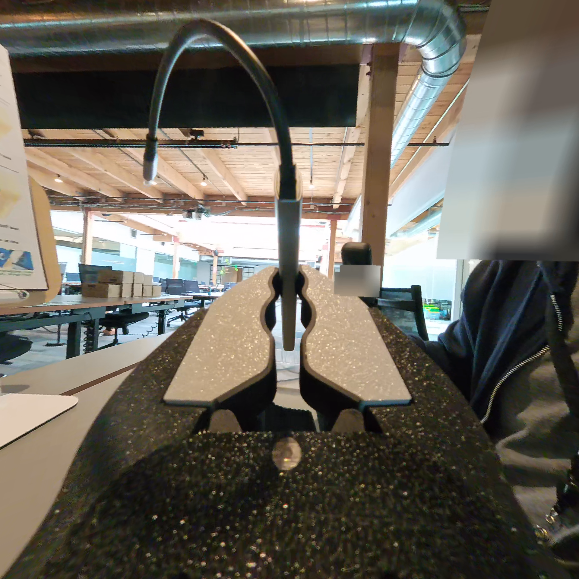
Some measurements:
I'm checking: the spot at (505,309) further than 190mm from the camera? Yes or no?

Yes.

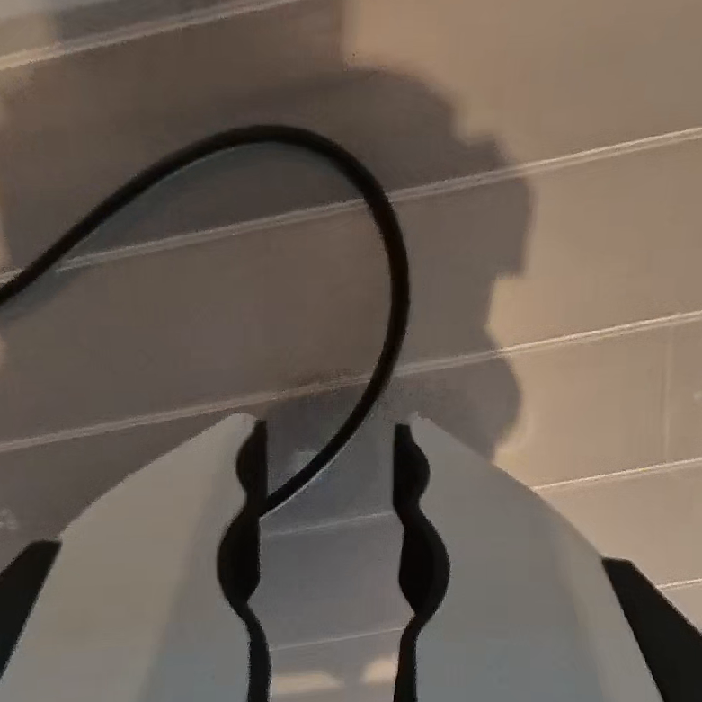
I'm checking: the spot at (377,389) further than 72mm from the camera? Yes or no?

Yes.

